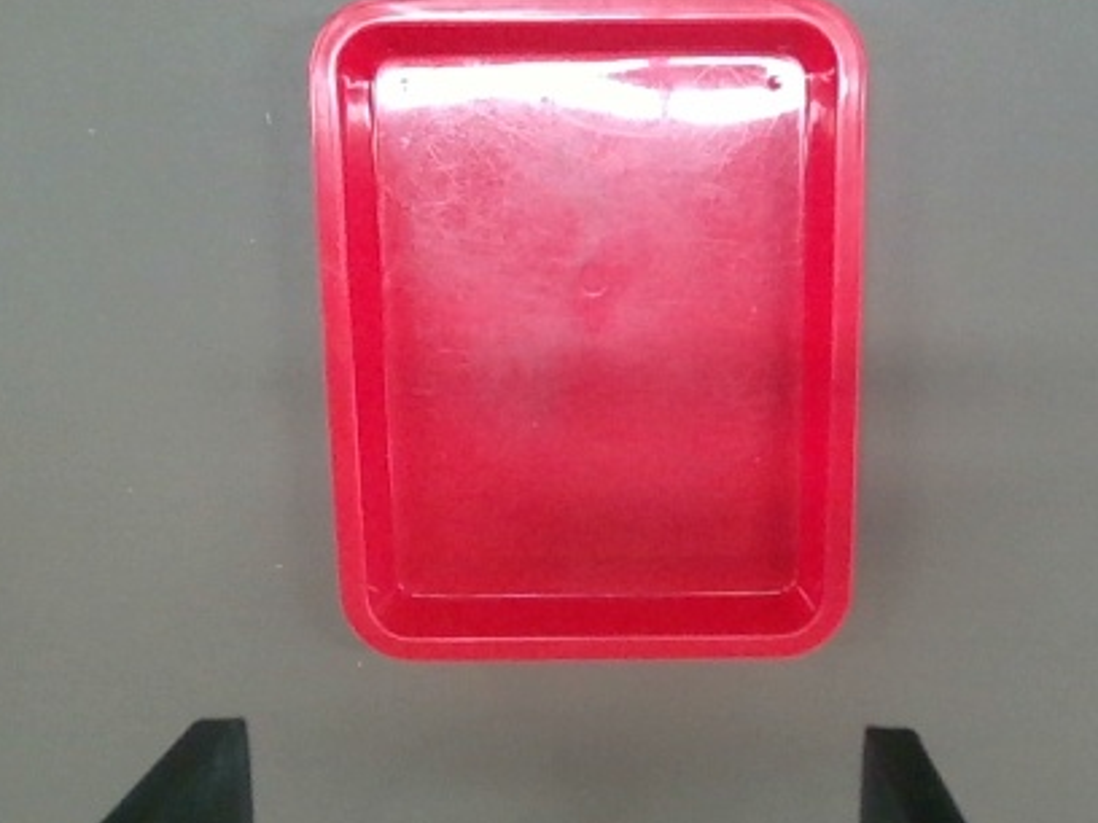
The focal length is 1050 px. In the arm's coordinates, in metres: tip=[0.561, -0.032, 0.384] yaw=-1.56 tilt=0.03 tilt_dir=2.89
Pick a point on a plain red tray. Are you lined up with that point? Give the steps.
Plain red tray: at (588, 200)
Spot straight below the gripper: (611, 381)
Offset right in the picture ≈ -0.010 m
Offset up in the picture ≈ 0.094 m
Picture right, in the arm's axes = (cos(yaw), sin(yaw)) = (cos(-1.56), sin(-1.56)) = (0.011, -1.000)
Picture up, in the arm's axes = (-sin(yaw), cos(yaw)) = (1.000, 0.011)
Move = offset right · picture right + offset up · picture up = -0.010 · (0.011, -1.000) + 0.094 · (1.000, 0.011) = (0.094, 0.011) m
New position = tip + move = (0.561, -0.032) + (0.094, 0.011) = (0.655, -0.021) m
Length of the move = √(0.094² + 0.011²) = 0.095 m
Lined up (within 0.02 m)? 0.095 ≥ 0.02, so no
